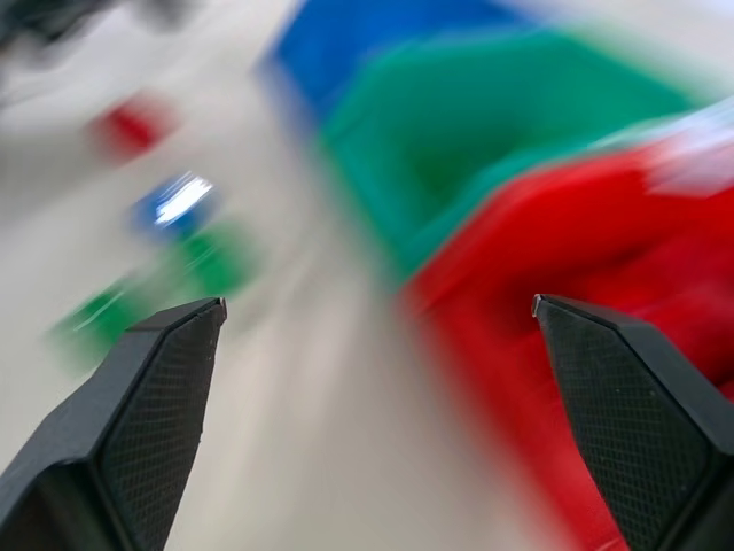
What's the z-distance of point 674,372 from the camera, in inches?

I'd say 2.6 in.

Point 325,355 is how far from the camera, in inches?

About 8.4 in.

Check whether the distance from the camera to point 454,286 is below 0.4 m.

yes

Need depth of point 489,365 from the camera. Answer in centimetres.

It's roughly 17.2 cm from the lens.

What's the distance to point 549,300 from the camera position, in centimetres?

It's about 10.1 cm away.

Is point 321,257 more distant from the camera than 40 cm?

no

